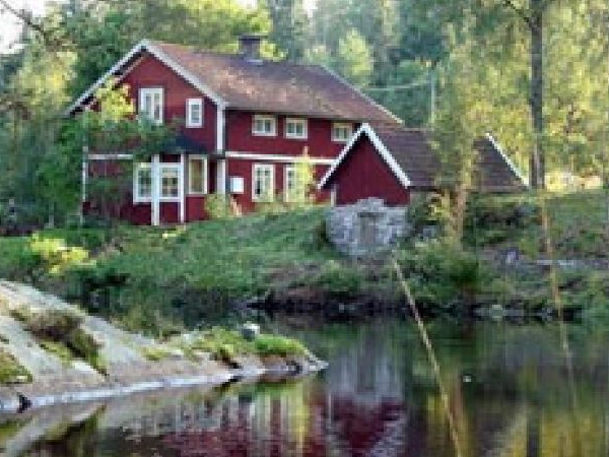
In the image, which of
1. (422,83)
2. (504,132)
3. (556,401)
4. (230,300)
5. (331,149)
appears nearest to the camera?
(556,401)

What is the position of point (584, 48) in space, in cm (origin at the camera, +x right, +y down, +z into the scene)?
(930, -599, 4708)

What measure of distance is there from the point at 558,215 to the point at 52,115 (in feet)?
75.6

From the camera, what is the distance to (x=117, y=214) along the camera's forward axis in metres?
51.0

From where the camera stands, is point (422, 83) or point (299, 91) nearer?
point (299, 91)

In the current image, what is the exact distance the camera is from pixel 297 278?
38562mm

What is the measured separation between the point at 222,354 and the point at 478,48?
26.5m

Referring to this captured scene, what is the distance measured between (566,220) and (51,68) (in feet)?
80.5

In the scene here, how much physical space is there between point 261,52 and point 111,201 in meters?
17.4

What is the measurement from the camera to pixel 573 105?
46.2 meters

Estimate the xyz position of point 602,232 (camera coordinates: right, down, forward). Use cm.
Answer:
(820, 10, 3895)

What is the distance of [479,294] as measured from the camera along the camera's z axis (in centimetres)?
3691

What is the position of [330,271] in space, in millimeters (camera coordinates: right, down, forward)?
(696, 1160, 38064)

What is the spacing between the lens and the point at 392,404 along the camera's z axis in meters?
19.7

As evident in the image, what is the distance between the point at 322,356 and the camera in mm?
25875

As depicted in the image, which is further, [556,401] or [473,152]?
[473,152]

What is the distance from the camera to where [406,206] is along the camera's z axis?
41.5m

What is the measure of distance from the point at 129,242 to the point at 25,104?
28.0 meters

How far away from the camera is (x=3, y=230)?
5227 centimetres

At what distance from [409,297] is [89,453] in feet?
28.0

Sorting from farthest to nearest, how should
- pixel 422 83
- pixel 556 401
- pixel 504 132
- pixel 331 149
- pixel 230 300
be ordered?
pixel 422 83
pixel 331 149
pixel 504 132
pixel 230 300
pixel 556 401

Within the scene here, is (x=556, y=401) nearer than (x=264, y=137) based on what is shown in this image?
Yes

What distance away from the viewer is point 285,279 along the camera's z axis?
38749mm
